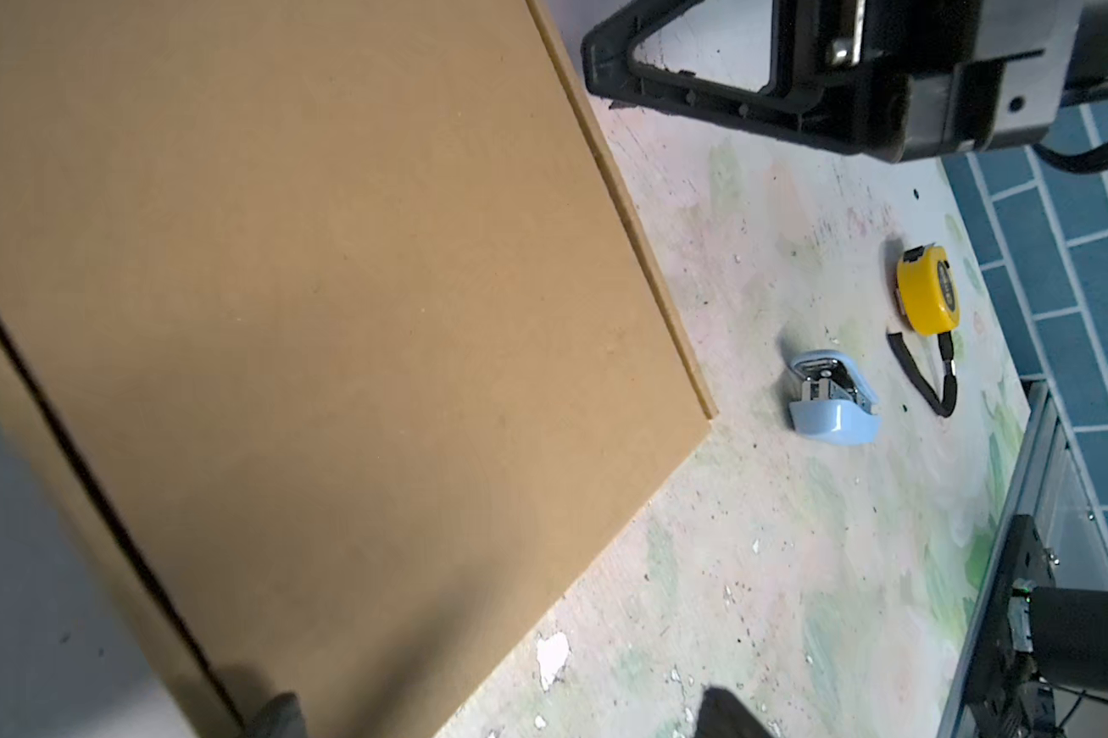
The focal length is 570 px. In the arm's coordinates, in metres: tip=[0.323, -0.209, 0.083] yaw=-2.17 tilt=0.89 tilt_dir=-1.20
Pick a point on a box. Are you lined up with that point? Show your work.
Box: pixel (227, 162)
Where the gripper would land if it went straight down: (409, 682)
Offset right in the image ~ -0.044 m
Offset up in the image ~ 0.097 m
Image right, in the arm's axes = (cos(yaw), sin(yaw)) = (cos(-2.17), sin(-2.17)) = (-0.564, -0.826)
Image up, in the arm's axes = (-sin(yaw), cos(yaw)) = (0.826, -0.564)
Move = offset right * image right + offset up * image up = -0.044 * (-0.564, -0.826) + 0.097 * (0.826, -0.564) = (0.105, -0.018) m
Goal = tip + move = (0.323, -0.209) + (0.105, -0.018) = (0.428, -0.227) m
Distance to move = sqrt(0.105**2 + (-0.018)**2) = 0.107 m
Lined up (within 0.02 m)? 0.107 >= 0.02, so no
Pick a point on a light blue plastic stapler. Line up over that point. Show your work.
Light blue plastic stapler: pixel (832, 409)
Where the gripper would land if it went straight down: (409, 682)
Offset right in the image ~ 0.238 m
Offset up in the image ~ 0.081 m
Image right, in the arm's axes = (cos(yaw), sin(yaw)) = (cos(-2.17), sin(-2.17)) = (-0.564, -0.826)
Image up, in the arm's axes = (-sin(yaw), cos(yaw)) = (0.826, -0.564)
Move = offset right * image right + offset up * image up = 0.238 * (-0.564, -0.826) + 0.081 * (0.826, -0.564) = (-0.067, -0.242) m
Goal = tip + move = (0.323, -0.209) + (-0.067, -0.242) = (0.256, -0.451) m
Distance to move = sqrt((-0.067)**2 + (-0.242)**2) = 0.251 m
Lined up before the move (within 0.02 m)? 0.251 >= 0.02, so no
